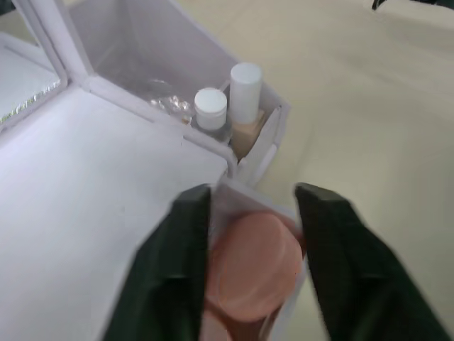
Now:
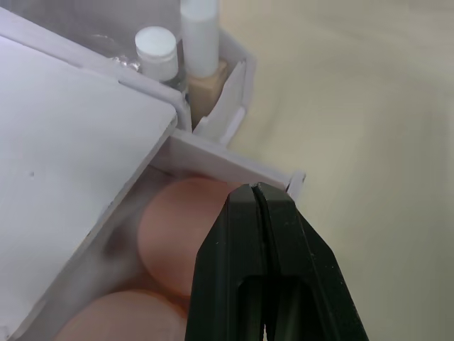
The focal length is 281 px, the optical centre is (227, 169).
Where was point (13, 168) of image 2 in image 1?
[109, 204]
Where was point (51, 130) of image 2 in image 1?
[134, 175]
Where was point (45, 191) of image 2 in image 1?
[132, 224]
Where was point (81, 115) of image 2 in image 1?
[156, 164]
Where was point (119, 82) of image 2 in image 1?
[184, 137]
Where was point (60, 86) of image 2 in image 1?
[139, 138]
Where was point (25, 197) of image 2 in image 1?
[118, 227]
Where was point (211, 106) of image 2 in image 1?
[249, 147]
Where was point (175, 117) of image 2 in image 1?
[226, 169]
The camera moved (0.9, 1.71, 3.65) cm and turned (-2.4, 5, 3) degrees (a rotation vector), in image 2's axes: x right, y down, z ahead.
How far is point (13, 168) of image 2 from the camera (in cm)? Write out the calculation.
Same point in image 1: (109, 204)
Lens distortion: small
Corrected for the turn = (109, 204) rotated by (2.4, -5, -3) degrees = (81, 200)
Parallax in x = 81 - 13 = 68 px
Pixels from centre = 81 - 227 = -146 px
Depth = (focal length × move right - pixels from centre × move ahead) / parallax = (281 × 0.9 - (-146) × 3.65) / 68 = (252.9 - (-532.9)) / 68 = 785.8 / 68 = 11.6 cm
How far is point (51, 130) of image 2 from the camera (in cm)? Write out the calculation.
Same point in image 1: (134, 175)
Lens distortion: small
Corrected for the turn = (134, 175) rotated by (2.4, -5, -3) degrees = (106, 169)
Parallax in x = 106 - 51 = 55 px
Pixels from centre = 106 - 227 = -121 px
Depth = (focal length × move right - pixels from centre × move ahead) / parallax = (281 × 0.9 - (-121) × 3.65) / 55 = (252.9 - (-441.65)) / 55 = 694.55 / 55 = 12.6 cm
